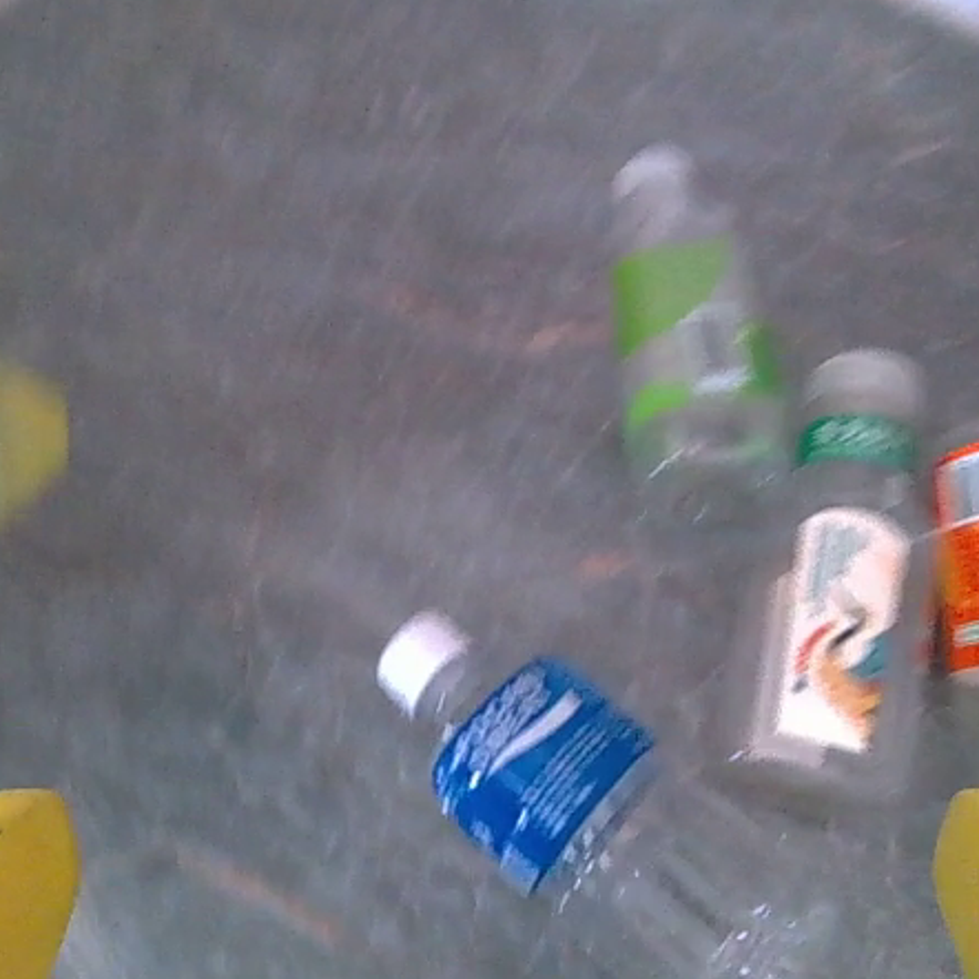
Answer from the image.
Query: If someone looked at this image through the back of the sheet, on which side of the blue-labelled bottle at 674,889 would they see the white cap at 428,641, left or right?
Result: right
Query: Does a tool sliding straight from the white cap at 428,641 to the blue-labelled bottle at 674,889 move toward the image's right edge?
Result: yes
